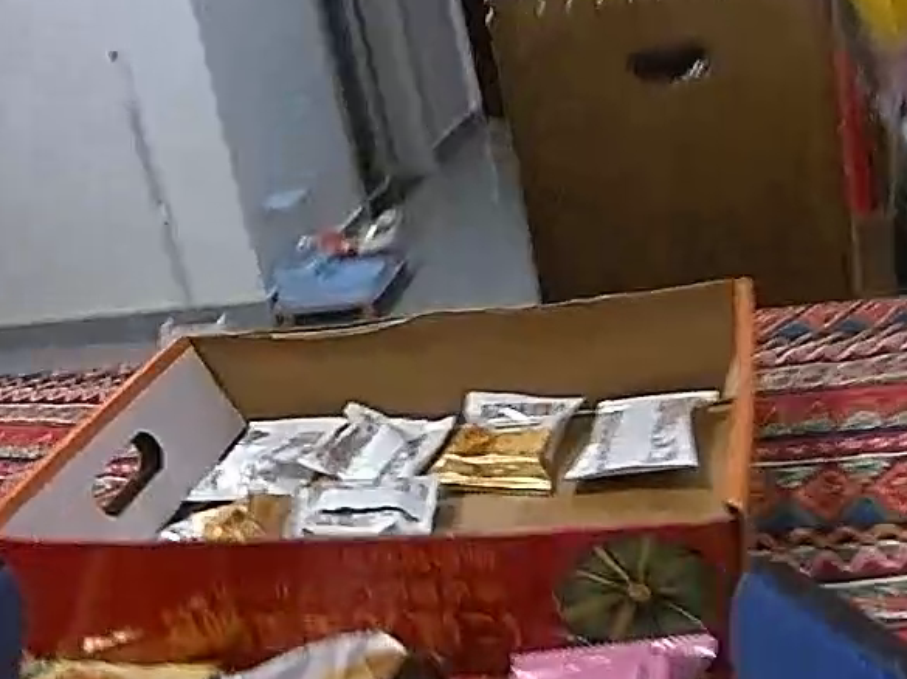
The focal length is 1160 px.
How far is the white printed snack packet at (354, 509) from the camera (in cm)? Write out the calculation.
Actual size: about 7.2 cm
Opposite edges: (296, 512), (436, 505)
Size in the image = sqrt((436 - 296)^2 + (512 - 505)^2) = 140 px
Distance from the camera = focal length * actual size / size in the image = 1160 * 7.2 / 140 = 59.7 cm
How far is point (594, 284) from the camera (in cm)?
130.6
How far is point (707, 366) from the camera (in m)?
0.59
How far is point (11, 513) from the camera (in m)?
0.51
